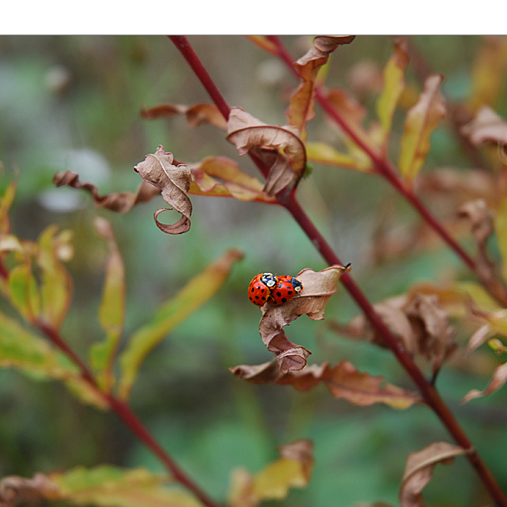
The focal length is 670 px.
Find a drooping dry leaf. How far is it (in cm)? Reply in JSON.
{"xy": [332, 381], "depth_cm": 13.1}
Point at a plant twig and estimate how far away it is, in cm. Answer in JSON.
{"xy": [39, 325], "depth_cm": 15.7}
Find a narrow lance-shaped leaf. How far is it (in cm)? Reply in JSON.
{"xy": [102, 493], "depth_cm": 16.3}
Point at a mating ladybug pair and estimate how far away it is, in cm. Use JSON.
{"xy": [273, 288], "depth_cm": 11.3}
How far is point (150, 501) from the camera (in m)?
0.17
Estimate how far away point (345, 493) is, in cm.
22.1
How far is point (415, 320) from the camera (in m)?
0.14
